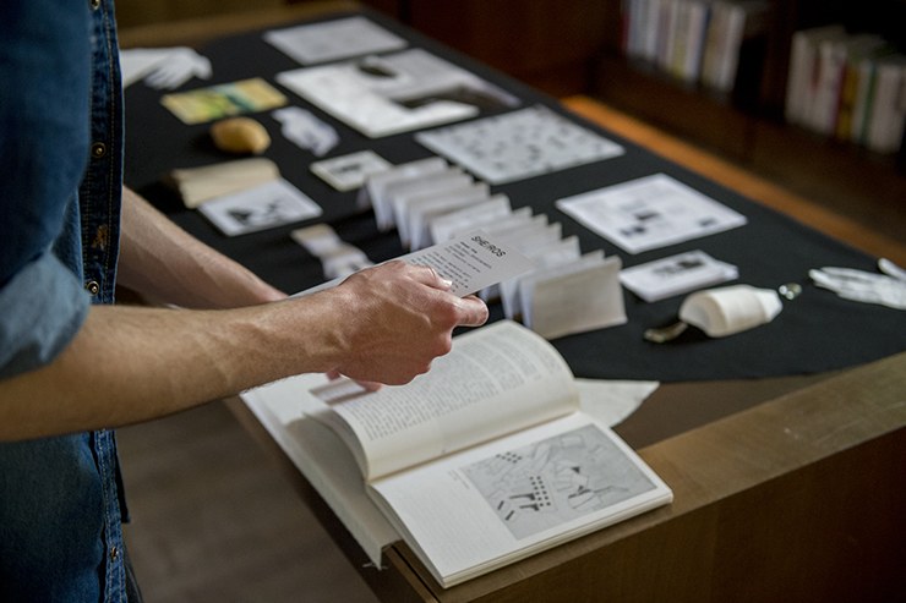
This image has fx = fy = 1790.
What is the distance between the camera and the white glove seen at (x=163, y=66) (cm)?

234.6 centimeters

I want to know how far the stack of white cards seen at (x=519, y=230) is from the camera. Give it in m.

1.771 meters

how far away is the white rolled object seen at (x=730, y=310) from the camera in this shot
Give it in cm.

165.5 centimeters

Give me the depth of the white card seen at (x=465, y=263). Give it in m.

1.371 meters

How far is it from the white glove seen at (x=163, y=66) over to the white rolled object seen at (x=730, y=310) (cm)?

99.1 centimeters

